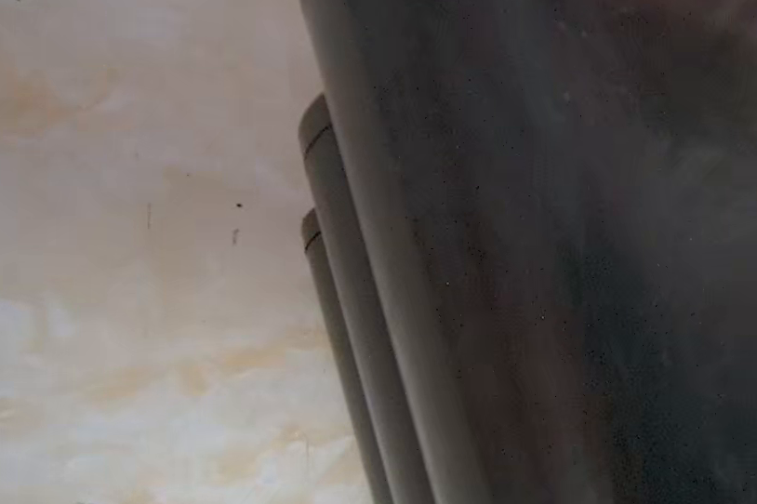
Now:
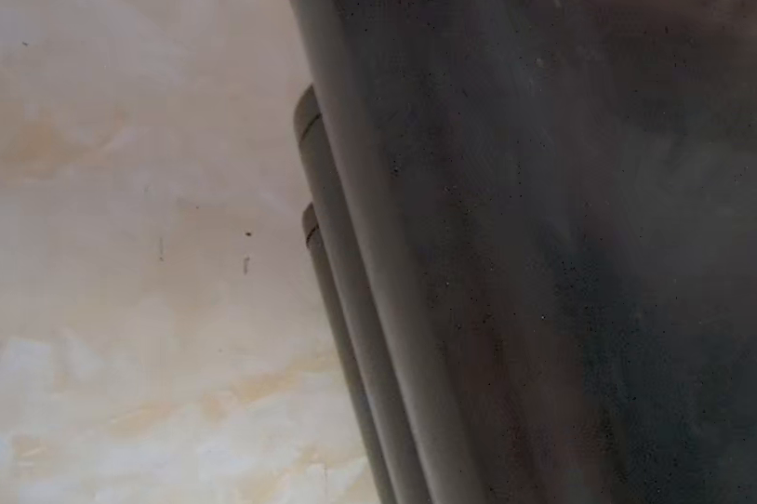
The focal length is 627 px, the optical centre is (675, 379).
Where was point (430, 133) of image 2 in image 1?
[428, 94]
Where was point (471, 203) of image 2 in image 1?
[468, 166]
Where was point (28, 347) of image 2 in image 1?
[6, 306]
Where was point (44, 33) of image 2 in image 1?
out of view
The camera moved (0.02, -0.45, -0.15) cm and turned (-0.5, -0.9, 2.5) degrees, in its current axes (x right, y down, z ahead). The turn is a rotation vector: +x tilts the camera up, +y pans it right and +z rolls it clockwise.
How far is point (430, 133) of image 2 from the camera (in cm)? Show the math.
In image 1: (428, 94)
Lens distortion: small, but non-square pixels can throw off triangulation
Depth ≈ 10.2 cm
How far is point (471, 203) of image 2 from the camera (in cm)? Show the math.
In image 1: (468, 166)
Lens distortion: small, but non-square pixels can throw off triangulation
Depth ≈ 10.0 cm
